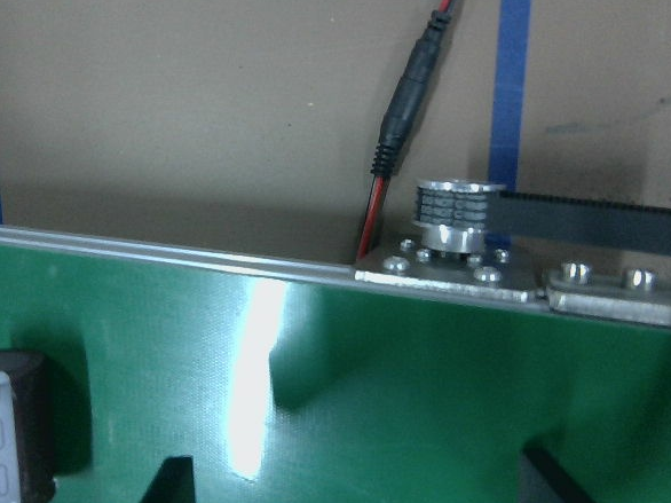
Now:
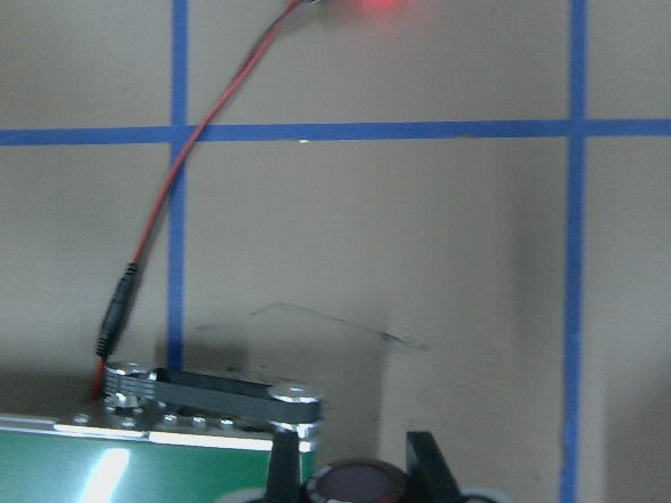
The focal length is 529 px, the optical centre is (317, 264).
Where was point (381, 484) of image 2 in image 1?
moved
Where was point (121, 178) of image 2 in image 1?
out of view
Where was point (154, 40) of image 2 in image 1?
out of view
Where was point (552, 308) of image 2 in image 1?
out of view
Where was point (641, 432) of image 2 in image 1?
out of view
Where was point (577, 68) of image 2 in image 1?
out of view
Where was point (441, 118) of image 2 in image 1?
out of view
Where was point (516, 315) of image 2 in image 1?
out of view
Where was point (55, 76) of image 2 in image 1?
out of view
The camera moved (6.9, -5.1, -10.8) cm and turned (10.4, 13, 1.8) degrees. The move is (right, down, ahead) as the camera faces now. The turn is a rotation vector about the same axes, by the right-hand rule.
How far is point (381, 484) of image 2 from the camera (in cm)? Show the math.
Match in image 1: it moved, so can't triangulate
Depth ≈ 14.0 cm
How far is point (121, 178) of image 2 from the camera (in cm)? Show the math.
Match in image 1: out of view, so can't triangulate
Depth ≈ 31.8 cm
